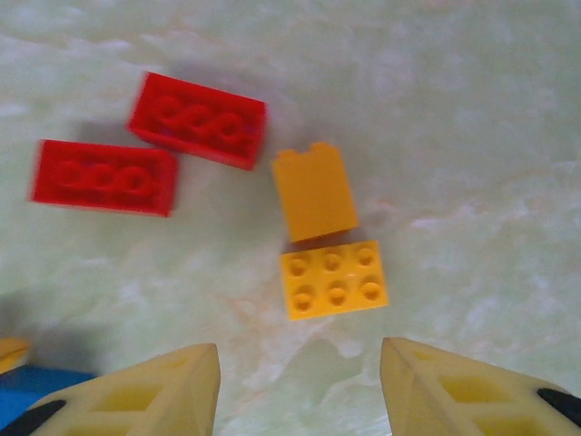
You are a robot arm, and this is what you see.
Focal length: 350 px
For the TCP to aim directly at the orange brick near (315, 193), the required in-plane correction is 8 mm right and 15 mm up.
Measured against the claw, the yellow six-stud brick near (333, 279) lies right.
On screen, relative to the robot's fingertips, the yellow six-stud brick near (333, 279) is higher.
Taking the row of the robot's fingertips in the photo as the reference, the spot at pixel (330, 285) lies above it.
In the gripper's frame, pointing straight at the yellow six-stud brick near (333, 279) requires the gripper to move down.
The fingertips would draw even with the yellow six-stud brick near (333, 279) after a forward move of 71 mm.
